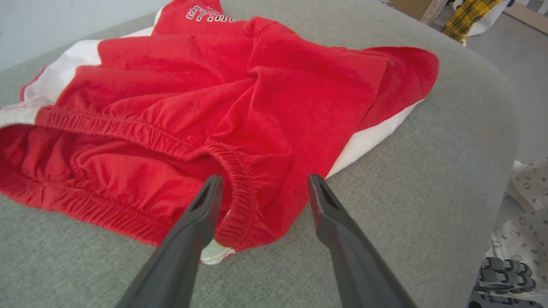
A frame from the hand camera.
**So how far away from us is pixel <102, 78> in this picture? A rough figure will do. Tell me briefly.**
The distance from the camera to pixel <102, 78> is 0.16 metres.

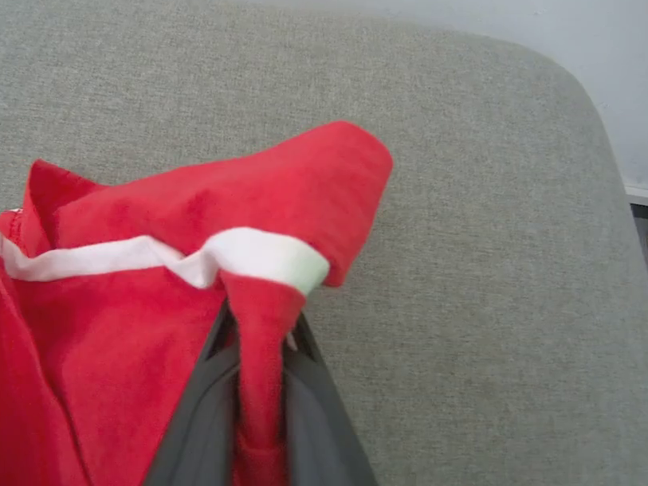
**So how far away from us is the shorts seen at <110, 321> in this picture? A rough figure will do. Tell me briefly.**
The distance from the camera to the shorts seen at <110, 321> is 0.13 metres.

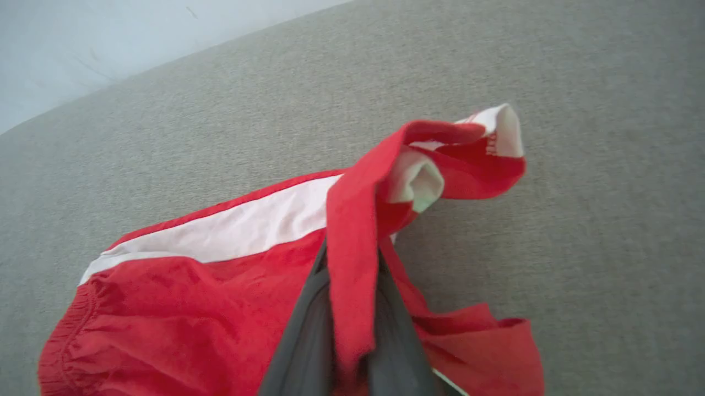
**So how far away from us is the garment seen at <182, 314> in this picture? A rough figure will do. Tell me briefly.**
The distance from the camera to the garment seen at <182, 314> is 0.16 metres.

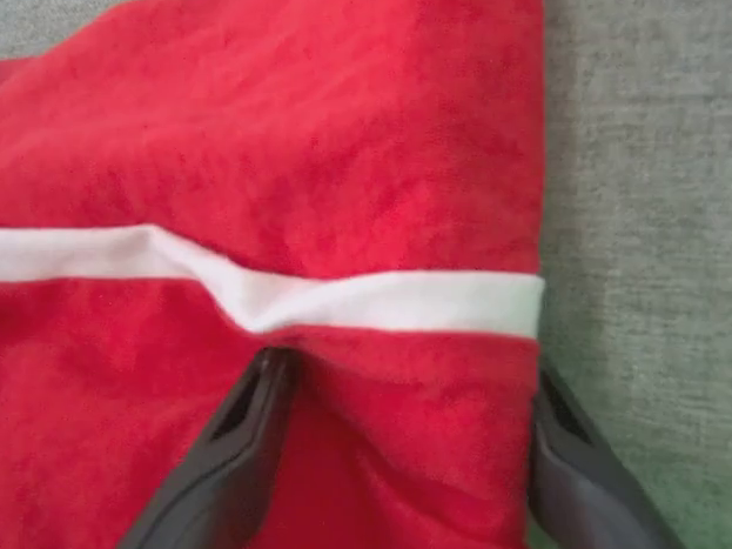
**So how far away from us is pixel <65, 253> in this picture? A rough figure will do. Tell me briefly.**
The distance from the camera to pixel <65, 253> is 0.12 metres.

